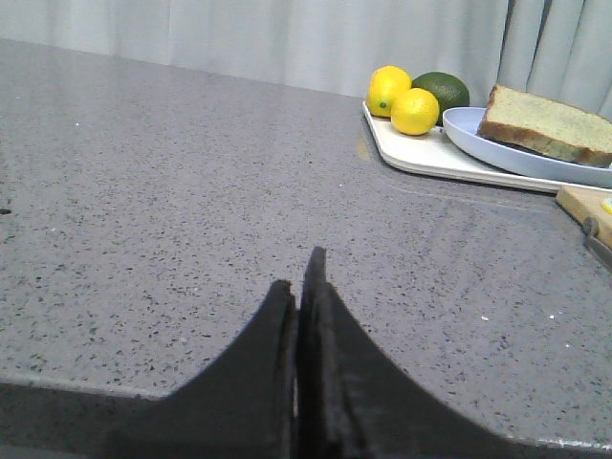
Report the point-to-point distance between the spot at pixel (x=434, y=181) and the bread at (x=545, y=125). Roughly is fine.

16 cm.

the depth at the bread at (x=545, y=125)? Roughly is fine.

51 cm.

Looking at this photo, is the spot at pixel (x=578, y=149) or the spot at pixel (x=454, y=304) farther from where the picture was taken?

The spot at pixel (x=578, y=149).

Which one's nearer, the spot at pixel (x=434, y=181) or the spot at pixel (x=215, y=47)?

The spot at pixel (x=434, y=181).

